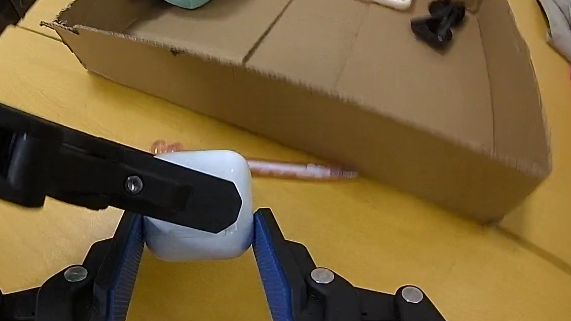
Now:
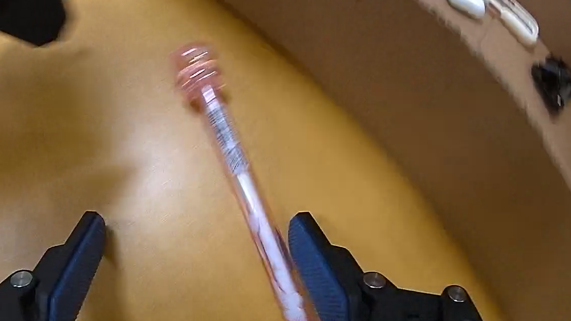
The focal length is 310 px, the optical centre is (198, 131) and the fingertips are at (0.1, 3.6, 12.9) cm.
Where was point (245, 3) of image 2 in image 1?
[180, 96]
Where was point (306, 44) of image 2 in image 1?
[228, 112]
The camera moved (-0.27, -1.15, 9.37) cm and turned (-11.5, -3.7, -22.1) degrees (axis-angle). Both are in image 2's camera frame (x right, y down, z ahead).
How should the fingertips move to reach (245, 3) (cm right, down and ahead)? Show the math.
Same point in image 1: (180, 96)
Lens distortion: too large to triangulate
Estimated depth: about 14.3 cm
Right of the camera: about 2.3 cm
Down from the camera: about -6.3 cm
From the fingertips = (right, down, depth) - fingertips = (2.3, -6.3, 14.3) - (0.1, 3.6, 12.9) = (2.2, -9.9, 1.4) cm
Between the fingers? no
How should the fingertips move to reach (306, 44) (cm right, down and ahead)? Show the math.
Same point in image 1: (228, 112)
Lens distortion: too large to triangulate
Estimated depth: about 12.5 cm
Right of the camera: about 4.7 cm
Down from the camera: about -3.8 cm
From the fingertips = (right, down, depth) - fingertips = (4.7, -3.8, 12.5) - (0.1, 3.6, 12.9) = (4.6, -7.4, -0.4) cm
Between the fingers? no
